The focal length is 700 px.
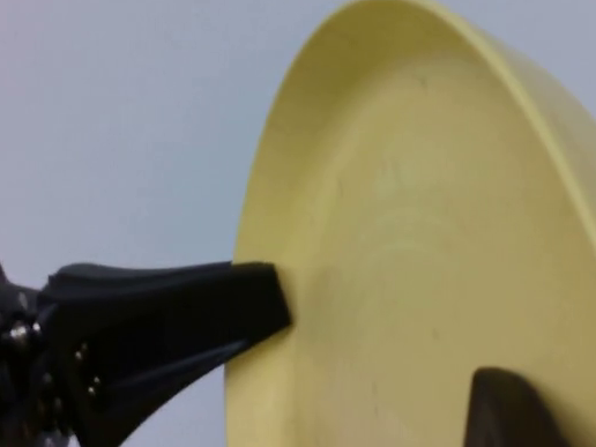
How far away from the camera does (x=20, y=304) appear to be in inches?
7.14

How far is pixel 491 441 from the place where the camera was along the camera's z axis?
10.2 centimetres

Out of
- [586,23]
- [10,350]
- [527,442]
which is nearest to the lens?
[527,442]

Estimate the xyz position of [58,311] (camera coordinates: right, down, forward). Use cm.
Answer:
(-6.2, 2.3, 18.1)

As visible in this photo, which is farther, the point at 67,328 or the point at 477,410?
the point at 67,328

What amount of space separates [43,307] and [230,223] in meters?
0.327

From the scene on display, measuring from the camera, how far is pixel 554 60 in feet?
1.367

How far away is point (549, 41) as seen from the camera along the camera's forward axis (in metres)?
0.415

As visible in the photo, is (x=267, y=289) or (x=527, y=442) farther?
(x=267, y=289)

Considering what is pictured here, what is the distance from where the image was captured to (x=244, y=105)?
0.488 metres

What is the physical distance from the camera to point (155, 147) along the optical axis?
0.504 meters

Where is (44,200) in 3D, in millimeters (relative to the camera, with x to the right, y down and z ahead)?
(-197, -18, 543)

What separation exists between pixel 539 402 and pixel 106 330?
0.425ft

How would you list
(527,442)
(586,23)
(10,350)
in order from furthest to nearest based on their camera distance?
(586,23)
(10,350)
(527,442)

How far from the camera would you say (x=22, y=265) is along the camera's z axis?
0.557 metres

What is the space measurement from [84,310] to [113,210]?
352mm

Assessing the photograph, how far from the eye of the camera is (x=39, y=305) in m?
0.184

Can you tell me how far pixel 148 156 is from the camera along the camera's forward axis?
508 millimetres

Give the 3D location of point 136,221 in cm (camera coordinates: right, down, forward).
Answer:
(-12.1, -0.2, 52.4)

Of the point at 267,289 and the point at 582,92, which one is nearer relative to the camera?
the point at 267,289

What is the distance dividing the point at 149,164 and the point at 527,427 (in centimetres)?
44.2

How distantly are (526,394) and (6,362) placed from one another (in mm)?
132

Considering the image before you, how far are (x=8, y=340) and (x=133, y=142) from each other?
348 millimetres
